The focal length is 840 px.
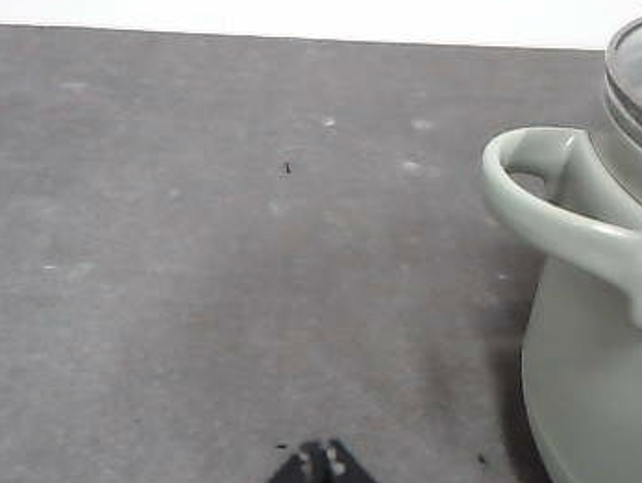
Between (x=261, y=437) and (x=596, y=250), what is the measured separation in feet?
0.509

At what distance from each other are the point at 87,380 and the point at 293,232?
0.494ft

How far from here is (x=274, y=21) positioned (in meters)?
0.750

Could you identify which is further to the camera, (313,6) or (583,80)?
(313,6)

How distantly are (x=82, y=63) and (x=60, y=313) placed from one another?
354 mm

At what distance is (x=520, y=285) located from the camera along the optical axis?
0.407m

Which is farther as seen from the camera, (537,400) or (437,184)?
(437,184)

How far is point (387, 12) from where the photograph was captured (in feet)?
2.463

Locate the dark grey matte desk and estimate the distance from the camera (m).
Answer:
(49, 280), 0.393 m

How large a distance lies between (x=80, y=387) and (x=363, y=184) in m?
0.229

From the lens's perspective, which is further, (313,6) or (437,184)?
(313,6)

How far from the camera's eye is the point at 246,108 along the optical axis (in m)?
0.600

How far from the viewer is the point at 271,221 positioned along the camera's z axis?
45.4 cm

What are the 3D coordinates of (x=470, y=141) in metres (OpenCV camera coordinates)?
(0.100, -0.066, 0.565)

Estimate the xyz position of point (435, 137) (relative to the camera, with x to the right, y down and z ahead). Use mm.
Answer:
(77, -69, 570)

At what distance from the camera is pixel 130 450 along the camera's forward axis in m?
0.297

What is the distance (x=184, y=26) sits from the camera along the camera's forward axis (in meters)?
0.749

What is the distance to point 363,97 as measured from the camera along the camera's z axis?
634 mm
